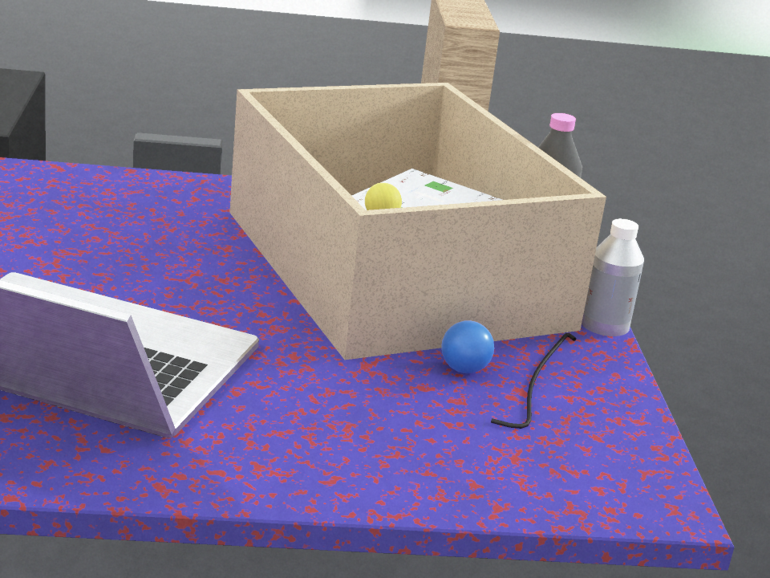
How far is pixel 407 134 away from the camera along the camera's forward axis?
178.8 cm

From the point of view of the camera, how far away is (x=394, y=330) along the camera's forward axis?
1433 mm

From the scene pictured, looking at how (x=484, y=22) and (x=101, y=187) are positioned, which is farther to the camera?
(x=484, y=22)

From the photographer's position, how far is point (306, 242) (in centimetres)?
149.5

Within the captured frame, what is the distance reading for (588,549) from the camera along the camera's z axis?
118.8 centimetres

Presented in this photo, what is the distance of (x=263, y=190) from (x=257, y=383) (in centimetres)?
33.4

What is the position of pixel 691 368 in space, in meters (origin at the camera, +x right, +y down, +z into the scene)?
(0.777, 0.200, 3.340)

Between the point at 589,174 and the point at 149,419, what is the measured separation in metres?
3.451

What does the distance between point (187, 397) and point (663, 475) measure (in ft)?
1.551

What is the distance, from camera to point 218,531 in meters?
1.155

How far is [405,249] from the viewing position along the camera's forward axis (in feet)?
4.563

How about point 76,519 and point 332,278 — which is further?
point 332,278

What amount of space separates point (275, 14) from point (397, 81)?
3.193 ft

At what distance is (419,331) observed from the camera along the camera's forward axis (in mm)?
1448

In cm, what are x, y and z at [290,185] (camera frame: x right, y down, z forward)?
(-10.9, -12.0, 152.5)

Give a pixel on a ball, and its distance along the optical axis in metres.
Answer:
(468, 347), 1.391 metres

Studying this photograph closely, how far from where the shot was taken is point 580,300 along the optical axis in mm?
1525

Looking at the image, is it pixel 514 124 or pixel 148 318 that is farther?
pixel 514 124
